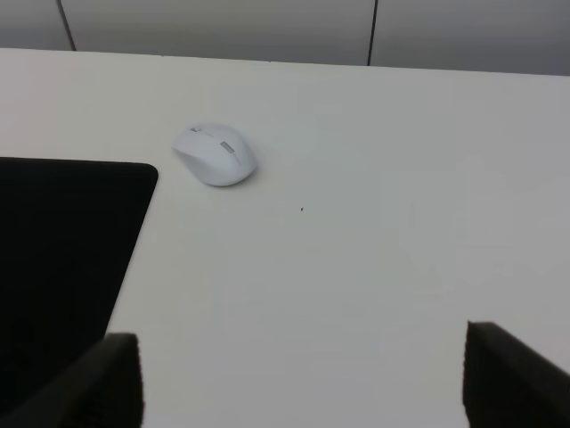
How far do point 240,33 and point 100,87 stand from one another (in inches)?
8.29

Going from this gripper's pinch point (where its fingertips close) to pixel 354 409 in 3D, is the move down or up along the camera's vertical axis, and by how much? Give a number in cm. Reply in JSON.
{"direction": "down", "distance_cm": 10.1}

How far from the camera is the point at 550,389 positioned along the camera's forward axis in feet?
0.296

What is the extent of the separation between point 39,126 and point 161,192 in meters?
0.182

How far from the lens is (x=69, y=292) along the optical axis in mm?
435

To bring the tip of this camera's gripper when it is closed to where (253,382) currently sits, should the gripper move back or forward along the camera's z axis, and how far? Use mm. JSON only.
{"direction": "forward", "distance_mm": 265}

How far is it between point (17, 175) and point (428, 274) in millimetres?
401

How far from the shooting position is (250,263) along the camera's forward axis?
1.499 feet

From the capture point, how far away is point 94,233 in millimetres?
477

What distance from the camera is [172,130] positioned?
58.3cm

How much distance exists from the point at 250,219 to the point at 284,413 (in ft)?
0.598

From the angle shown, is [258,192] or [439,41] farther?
[439,41]

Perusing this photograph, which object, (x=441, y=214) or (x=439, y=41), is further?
(x=439, y=41)

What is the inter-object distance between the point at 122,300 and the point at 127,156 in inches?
7.08

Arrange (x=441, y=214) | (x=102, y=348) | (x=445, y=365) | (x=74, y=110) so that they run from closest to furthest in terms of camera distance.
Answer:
1. (x=102, y=348)
2. (x=445, y=365)
3. (x=441, y=214)
4. (x=74, y=110)

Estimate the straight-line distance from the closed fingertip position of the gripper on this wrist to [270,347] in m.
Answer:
0.291

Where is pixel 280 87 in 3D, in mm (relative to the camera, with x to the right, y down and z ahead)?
(-3, -153, 635)

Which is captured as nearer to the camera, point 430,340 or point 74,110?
point 430,340

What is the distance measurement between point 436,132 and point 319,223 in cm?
18.3

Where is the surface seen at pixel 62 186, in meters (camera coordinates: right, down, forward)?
(-0.212, -0.030, 0.519)

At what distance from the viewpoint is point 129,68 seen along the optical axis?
670 millimetres

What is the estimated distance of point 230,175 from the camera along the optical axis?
0.510 meters

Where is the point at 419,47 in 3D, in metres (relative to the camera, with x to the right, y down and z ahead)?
(0.182, -0.228, 0.727)

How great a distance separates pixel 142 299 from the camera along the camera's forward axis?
1.425 feet

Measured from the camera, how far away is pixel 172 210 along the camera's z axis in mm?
500

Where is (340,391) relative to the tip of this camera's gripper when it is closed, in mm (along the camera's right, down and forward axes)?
(35, 91, 259)

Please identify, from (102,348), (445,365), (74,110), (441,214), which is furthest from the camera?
(74,110)
